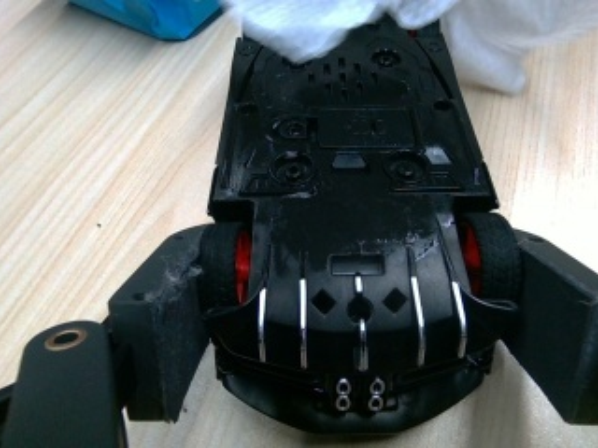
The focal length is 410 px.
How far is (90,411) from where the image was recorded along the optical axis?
0.05m

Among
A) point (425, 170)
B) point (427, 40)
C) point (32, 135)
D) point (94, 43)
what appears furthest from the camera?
point (94, 43)

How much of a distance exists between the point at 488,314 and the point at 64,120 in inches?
7.64

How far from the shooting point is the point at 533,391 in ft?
0.31

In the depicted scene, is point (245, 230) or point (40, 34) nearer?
point (245, 230)

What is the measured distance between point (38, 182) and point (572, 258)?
0.19 meters

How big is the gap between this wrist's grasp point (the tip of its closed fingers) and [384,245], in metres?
0.04

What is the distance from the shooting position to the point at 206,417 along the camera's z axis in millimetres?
107

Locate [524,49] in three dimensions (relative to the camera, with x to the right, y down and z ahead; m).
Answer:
(0.084, -0.065, 0.147)

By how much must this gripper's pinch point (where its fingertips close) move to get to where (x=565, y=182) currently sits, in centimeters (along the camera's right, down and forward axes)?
(6.9, -2.1, 0.9)

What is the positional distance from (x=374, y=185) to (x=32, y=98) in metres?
0.20

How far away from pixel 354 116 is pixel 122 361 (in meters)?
0.07

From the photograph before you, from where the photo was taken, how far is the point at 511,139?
135 millimetres

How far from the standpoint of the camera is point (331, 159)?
0.295ft

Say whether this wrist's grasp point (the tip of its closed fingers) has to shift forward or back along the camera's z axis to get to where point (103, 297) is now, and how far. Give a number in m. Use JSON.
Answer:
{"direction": "forward", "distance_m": 0.020}

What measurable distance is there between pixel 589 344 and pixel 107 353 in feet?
0.24

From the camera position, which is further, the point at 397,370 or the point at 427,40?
the point at 427,40

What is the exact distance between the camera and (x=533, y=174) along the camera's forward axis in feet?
0.41

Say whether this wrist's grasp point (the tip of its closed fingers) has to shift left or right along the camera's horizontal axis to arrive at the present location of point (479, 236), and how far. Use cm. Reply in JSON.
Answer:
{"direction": "right", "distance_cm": 2.1}

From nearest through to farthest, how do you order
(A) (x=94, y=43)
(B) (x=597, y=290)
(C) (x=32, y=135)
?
(B) (x=597, y=290) < (C) (x=32, y=135) < (A) (x=94, y=43)

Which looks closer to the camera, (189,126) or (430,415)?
(430,415)

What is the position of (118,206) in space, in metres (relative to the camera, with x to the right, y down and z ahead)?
(-0.067, -0.007, 0.153)

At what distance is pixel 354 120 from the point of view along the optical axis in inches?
3.78

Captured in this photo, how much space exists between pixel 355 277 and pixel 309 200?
0.02 meters

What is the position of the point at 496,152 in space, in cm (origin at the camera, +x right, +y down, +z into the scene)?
(6.6, -2.4, 13.3)

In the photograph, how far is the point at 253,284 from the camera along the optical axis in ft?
0.25

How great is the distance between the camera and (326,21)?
11.2 cm
